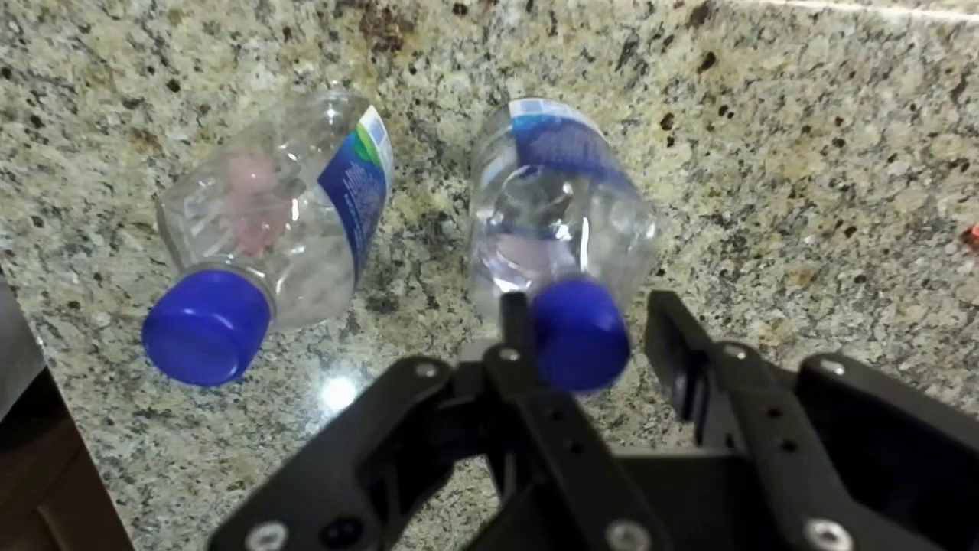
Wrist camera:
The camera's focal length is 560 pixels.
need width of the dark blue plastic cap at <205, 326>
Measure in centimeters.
Probably around 2.9 cm.

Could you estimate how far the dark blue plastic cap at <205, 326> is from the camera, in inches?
6.0 in from the camera.

